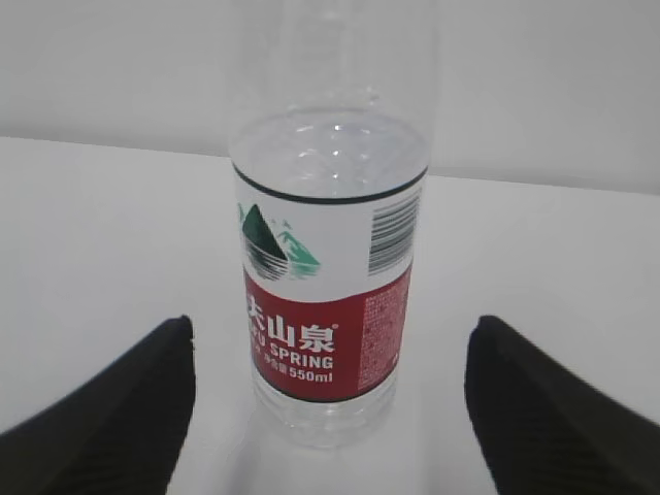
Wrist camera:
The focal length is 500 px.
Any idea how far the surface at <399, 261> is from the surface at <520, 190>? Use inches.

10.3 inches

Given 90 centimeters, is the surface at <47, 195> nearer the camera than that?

yep

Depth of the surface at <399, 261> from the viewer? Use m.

0.163 meters

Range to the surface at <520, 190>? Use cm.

39.0 centimeters

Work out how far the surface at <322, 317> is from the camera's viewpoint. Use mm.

164 millimeters

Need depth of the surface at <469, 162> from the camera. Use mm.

409 millimeters

